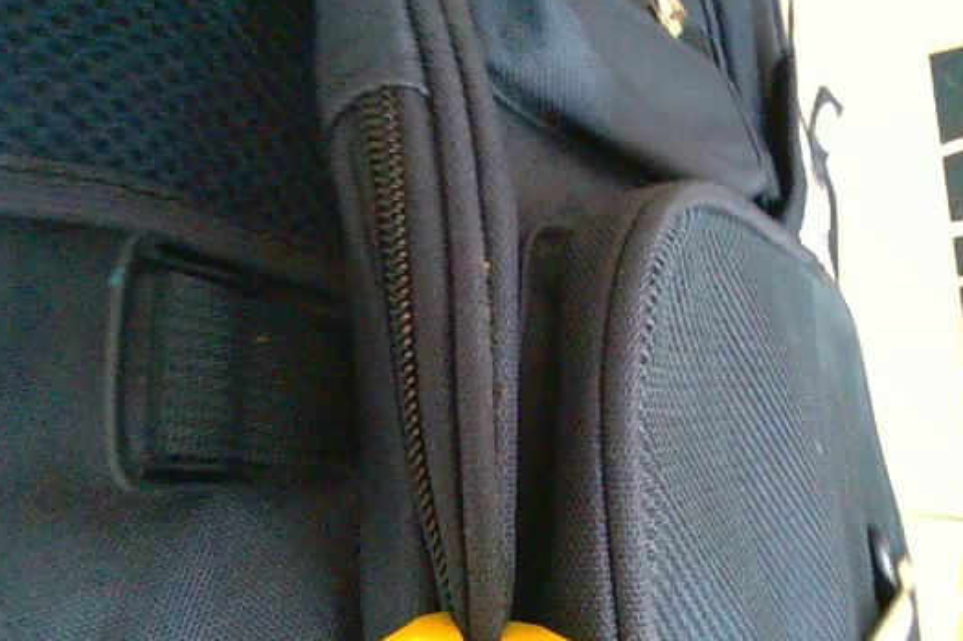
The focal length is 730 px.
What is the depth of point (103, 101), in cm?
9.5
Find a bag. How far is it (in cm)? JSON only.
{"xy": [537, 353], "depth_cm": 10.4}
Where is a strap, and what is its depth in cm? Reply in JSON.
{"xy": [230, 359], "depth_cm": 10.9}
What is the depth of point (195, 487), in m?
0.109
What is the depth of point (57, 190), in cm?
9.2
